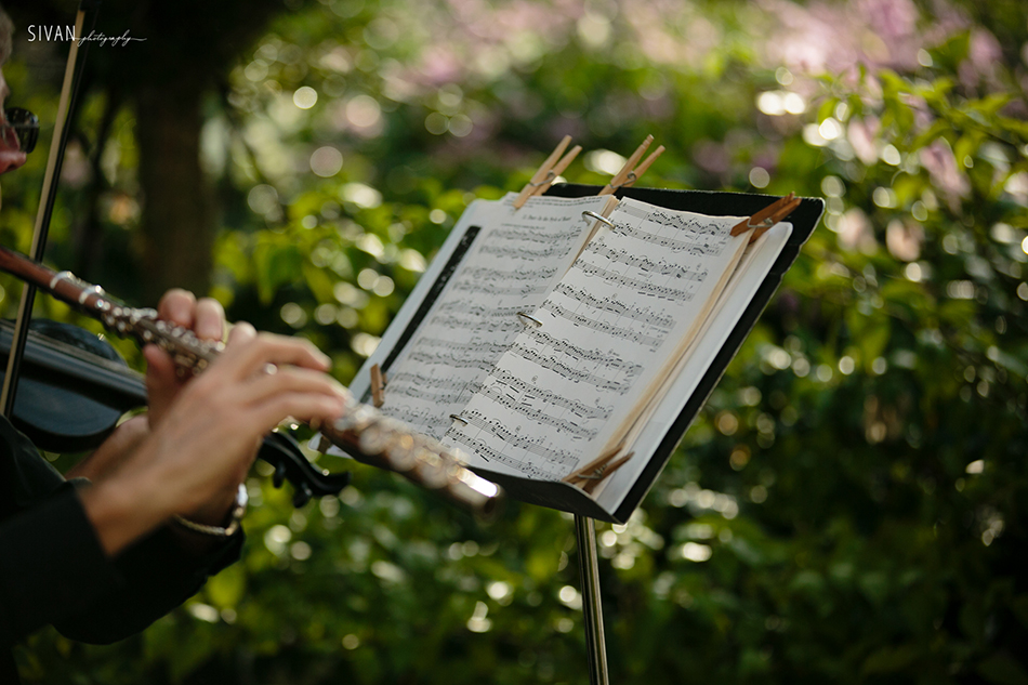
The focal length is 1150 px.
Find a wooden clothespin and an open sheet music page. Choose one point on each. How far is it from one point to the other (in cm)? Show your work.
Wooden clothespin: pixel (767, 216), depth ≈ 94.1 cm
Open sheet music page: pixel (598, 342), depth ≈ 97.2 cm
Difference across the image ≈ 17.0 cm
Depth difference = 97.2 - 94.1 = 3.1 cm
Straight-line distance = √(difference across the image² + depth difference²) = √(17.0² + 3.1²) = 17.3 cm
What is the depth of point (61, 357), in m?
1.164
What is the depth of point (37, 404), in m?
1.149
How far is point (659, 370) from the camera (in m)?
0.911
